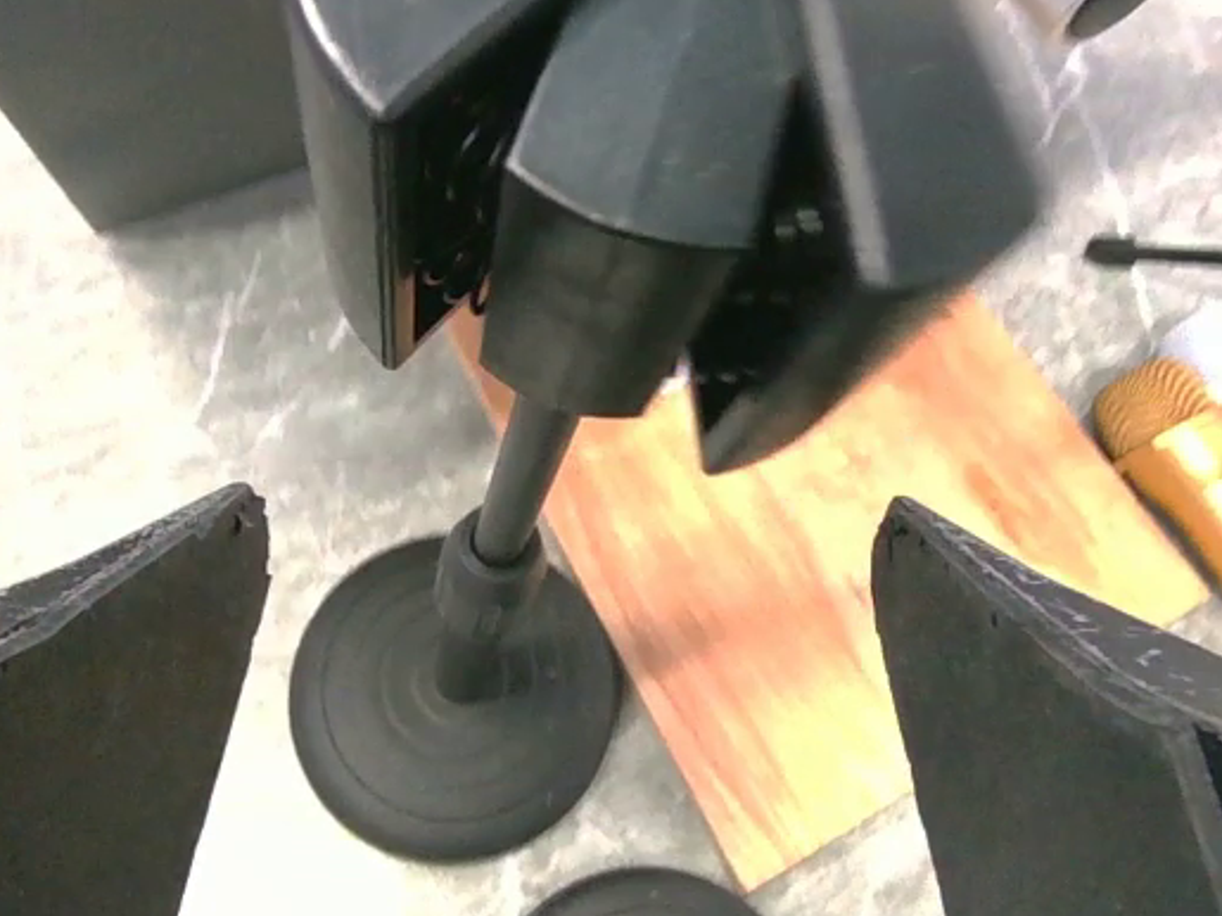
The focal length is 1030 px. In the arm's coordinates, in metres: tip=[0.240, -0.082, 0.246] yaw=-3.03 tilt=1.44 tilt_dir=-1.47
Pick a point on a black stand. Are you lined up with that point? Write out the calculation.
Black stand: pixel (449, 781)
Going straight down, the gripper lands at: (570, 511)
Gap right in the picture: about -0.021 m
Gap up in the picture: about 0.002 m
Picture right, in the arm's axes = (cos(yaw), sin(yaw)) = (cos(-3.03), sin(-3.03)) = (-0.994, -0.111)
Picture up, in the arm's axes = (-sin(yaw), cos(yaw)) = (0.111, -0.994)
Move = gap right * picture right + gap up * picture up = -0.021 * (-0.994, -0.111) + 0.002 * (0.111, -0.994) = (0.021, 0.000) m
New position = tip + move = (0.240, -0.082) + (0.021, 0.000) = (0.261, -0.082) m
Distance to move = sqrt(0.021^2 + 0.000^2) = 0.021 m
Lined up (within 0.02 m)? 0.021 >= 0.02, so no
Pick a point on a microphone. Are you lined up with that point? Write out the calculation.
Microphone: pixel (1163, 421)
Going straight down, the gripper lands at: (570, 511)
Gap right in the picture: about 0.248 m
Gap up in the picture: about 0.141 m
Picture right, in the arm's axes = (cos(yaw), sin(yaw)) = (cos(-3.03), sin(-3.03)) = (-0.994, -0.111)
Picture up, in the arm's axes = (-sin(yaw), cos(yaw)) = (0.111, -0.994)
Move = gap right * picture right + gap up * picture up = 0.248 * (-0.994, -0.111) + 0.141 * (0.111, -0.994) = (-0.231, -0.168) m
New position = tip + move = (0.240, -0.082) + (-0.231, -0.168) = (0.009, -0.250) m
Distance to move = sqrt((-0.231)^2 + (-0.168)^2) = 0.286 m
Lined up (within 0.02 m)? 0.286 >= 0.02, so no
